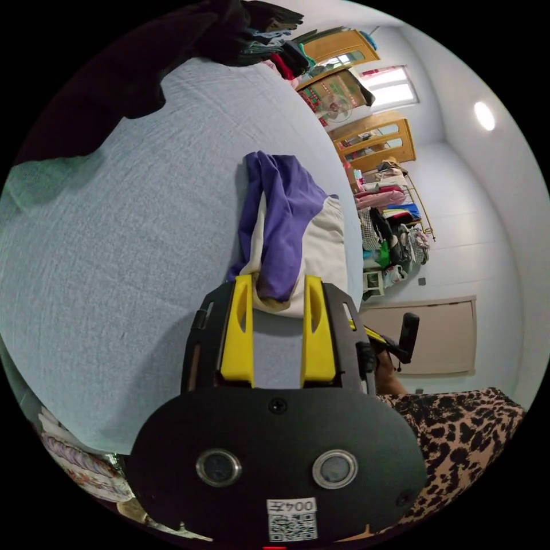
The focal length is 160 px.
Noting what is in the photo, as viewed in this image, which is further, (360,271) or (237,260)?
(360,271)

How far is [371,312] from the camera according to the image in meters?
2.15

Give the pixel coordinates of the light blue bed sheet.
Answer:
(114, 229)

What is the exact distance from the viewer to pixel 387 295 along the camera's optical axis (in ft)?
6.63

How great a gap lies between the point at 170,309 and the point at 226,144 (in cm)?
22.9

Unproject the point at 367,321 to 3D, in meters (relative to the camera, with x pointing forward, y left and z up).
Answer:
(2.156, -1.353, -0.612)

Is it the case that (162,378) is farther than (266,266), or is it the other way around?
(266,266)

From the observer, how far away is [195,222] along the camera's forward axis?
5.76 inches

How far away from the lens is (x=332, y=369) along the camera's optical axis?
0.06 m

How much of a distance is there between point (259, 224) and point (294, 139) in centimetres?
36.7

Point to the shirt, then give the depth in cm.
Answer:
(286, 229), 18.6 cm

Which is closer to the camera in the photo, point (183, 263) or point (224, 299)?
point (224, 299)

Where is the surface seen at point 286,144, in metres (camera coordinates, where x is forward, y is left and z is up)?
(0.306, -0.023, 0.326)

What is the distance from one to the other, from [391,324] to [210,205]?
8.225 ft

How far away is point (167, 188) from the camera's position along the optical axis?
0.12 meters

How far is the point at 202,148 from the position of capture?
14.9 cm

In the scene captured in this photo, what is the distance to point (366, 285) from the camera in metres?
1.98

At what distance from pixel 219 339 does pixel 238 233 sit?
14.5cm

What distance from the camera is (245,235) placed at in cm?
18.5
